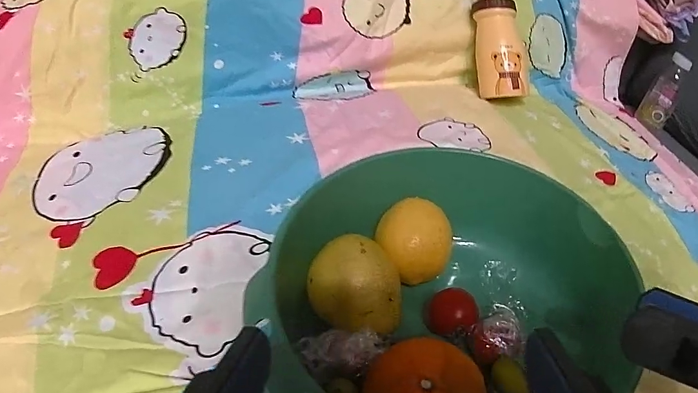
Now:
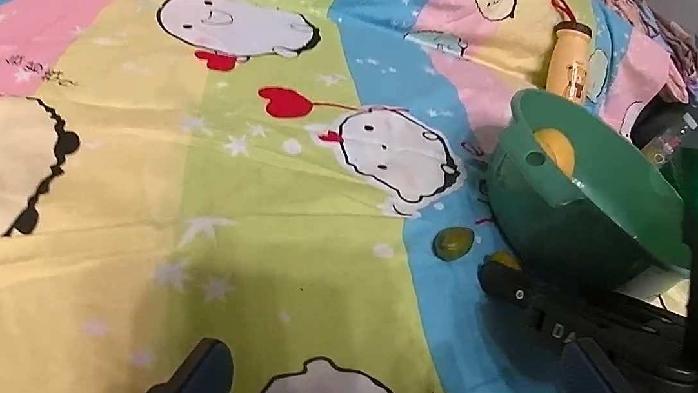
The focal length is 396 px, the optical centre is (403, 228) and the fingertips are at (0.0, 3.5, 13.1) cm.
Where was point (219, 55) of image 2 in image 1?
[70, 225]
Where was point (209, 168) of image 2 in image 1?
[50, 363]
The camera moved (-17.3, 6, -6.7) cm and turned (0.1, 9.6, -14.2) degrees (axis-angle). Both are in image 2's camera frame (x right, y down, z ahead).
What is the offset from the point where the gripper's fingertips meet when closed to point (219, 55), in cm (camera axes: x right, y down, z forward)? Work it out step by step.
Match in image 1: (70, 225)
Lens distortion: too large to triangulate
Depth by eye ≈ 26.9 cm
Right of the camera ≈ -14.6 cm
Down from the camera ≈ -13.8 cm
From the fingertips = (right, down, depth) − fingertips = (-14.6, -13.8, 26.9) − (0.0, 3.5, 13.1) = (-14.6, -17.3, 13.8) cm
Between the fingers? no
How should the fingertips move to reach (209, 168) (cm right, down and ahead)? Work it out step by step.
Match in image 1: (50, 363)
Lens distortion: too large to triangulate
Depth by eye ≈ 19.5 cm
Right of the camera ≈ -10.5 cm
Down from the camera ≈ -3.3 cm
From the fingertips = (right, down, depth) − fingertips = (-10.5, -3.3, 19.5) − (0.0, 3.5, 13.1) = (-10.5, -6.8, 6.4) cm
Between the fingers? no
